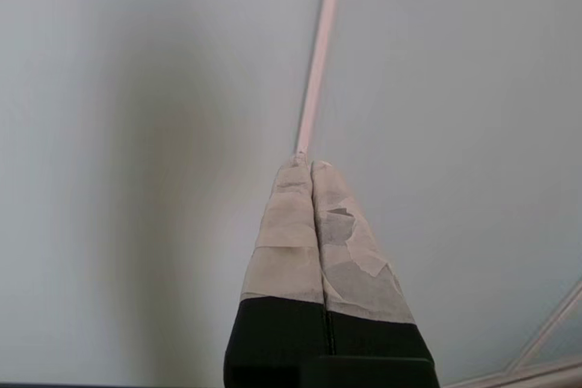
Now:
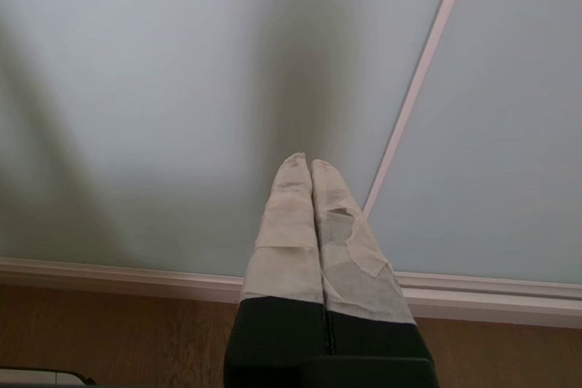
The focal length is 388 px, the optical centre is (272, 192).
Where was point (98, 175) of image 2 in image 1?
out of view
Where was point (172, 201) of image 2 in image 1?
out of view
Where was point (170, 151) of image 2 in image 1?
out of view
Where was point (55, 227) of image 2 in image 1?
out of view
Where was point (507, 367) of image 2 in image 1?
out of view
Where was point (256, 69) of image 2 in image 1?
[145, 356]
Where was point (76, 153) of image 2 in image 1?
out of view
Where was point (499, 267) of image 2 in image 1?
out of view
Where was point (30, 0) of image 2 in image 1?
out of view
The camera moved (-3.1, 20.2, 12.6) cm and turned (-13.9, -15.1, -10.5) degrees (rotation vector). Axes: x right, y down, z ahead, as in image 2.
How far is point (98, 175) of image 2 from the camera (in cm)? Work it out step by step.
Same point in image 1: out of view, so can't triangulate
Depth by eye ≈ 58.8 cm
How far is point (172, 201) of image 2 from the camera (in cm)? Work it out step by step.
Same point in image 1: out of view, so can't triangulate
Depth by eye ≈ 63.1 cm
